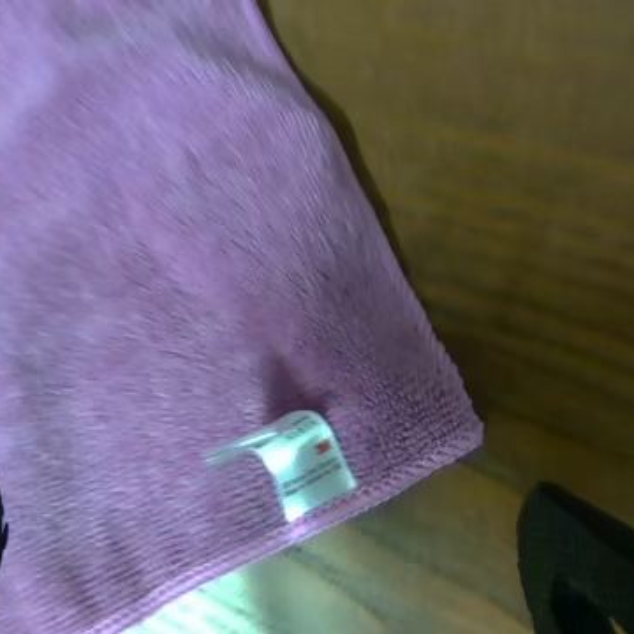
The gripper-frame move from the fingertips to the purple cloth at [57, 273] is 60 mm to the left, 12 mm up and 87 mm forward.
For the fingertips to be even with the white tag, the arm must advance 42 mm.
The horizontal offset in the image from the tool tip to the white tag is 9 mm to the right.
